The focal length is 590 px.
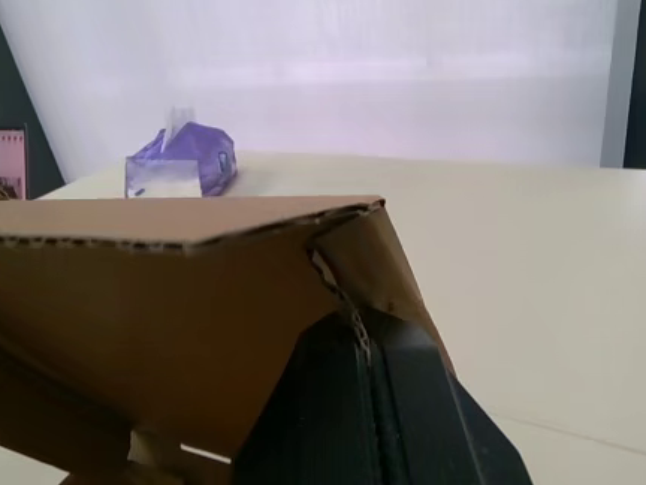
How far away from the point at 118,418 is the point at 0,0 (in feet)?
4.198

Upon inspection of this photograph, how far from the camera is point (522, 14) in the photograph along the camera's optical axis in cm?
76.1

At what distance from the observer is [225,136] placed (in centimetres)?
69.7

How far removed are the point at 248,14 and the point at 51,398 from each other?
831 mm

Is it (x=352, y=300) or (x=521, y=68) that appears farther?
(x=521, y=68)

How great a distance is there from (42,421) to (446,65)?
749 mm

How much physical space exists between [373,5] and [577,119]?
1.051ft

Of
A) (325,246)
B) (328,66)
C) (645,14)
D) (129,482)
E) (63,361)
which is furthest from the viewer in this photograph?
(328,66)

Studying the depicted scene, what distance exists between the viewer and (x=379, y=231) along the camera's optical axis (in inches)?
3.39

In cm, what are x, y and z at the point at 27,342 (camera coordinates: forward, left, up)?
(19.5, 10.1, -3.4)

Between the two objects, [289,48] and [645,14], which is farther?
[289,48]

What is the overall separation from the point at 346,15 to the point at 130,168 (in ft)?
1.339

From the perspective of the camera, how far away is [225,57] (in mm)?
1004

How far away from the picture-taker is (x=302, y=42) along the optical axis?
36.36 inches

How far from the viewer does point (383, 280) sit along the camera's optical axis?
3.49 inches

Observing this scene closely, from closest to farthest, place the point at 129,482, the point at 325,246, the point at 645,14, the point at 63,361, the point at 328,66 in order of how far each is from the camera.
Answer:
the point at 325,246
the point at 63,361
the point at 129,482
the point at 645,14
the point at 328,66

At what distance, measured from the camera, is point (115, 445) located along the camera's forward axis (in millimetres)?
250

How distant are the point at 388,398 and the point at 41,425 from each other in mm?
200

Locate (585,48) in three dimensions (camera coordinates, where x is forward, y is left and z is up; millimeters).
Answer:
(749, -324, 239)

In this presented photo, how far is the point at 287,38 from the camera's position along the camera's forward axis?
93.2 cm

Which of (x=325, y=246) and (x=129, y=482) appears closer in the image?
(x=325, y=246)

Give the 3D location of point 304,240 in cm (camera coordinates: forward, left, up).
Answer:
(8.6, 0.3, 0.0)

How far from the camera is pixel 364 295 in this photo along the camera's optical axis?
8.8 centimetres
